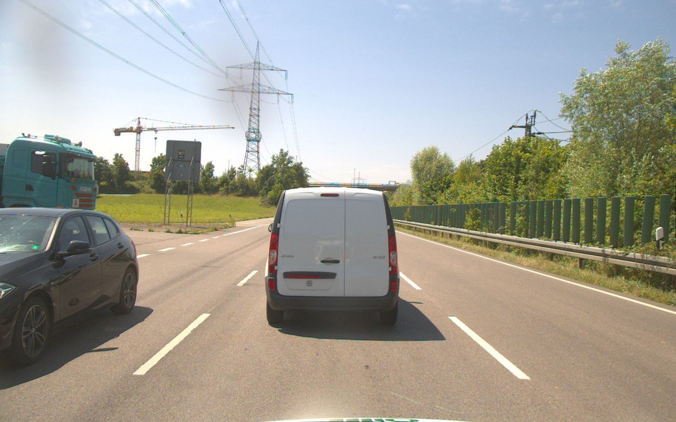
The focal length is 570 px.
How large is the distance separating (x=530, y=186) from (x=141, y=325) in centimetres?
2184

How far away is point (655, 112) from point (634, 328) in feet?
41.7

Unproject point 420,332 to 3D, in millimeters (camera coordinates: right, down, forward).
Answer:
(974, 1505, 7151)

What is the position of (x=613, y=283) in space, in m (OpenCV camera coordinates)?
(5.87, 1.57, 12.36)

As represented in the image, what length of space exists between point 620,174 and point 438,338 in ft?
43.9

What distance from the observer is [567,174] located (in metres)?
21.6

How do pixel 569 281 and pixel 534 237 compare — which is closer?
pixel 569 281

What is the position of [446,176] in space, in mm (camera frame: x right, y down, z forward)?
(9321, -2717, 51635)

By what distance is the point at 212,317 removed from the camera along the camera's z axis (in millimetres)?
7896

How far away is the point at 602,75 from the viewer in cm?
1822

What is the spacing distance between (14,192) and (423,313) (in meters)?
15.8

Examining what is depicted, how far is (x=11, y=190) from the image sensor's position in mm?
18564

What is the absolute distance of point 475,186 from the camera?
37.1 metres

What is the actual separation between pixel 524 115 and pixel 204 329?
44572 millimetres

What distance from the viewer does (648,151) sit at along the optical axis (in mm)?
17413

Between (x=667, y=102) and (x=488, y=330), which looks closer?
(x=488, y=330)

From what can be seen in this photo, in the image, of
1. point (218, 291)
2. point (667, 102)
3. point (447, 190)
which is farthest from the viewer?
point (447, 190)

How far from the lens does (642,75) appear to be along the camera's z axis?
18.2 meters

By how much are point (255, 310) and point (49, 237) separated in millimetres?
3118

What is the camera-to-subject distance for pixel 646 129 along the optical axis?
18103 millimetres

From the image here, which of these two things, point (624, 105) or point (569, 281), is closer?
point (569, 281)

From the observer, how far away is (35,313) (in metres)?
5.97

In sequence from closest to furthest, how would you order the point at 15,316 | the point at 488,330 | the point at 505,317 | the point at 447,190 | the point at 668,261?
the point at 15,316
the point at 488,330
the point at 505,317
the point at 668,261
the point at 447,190
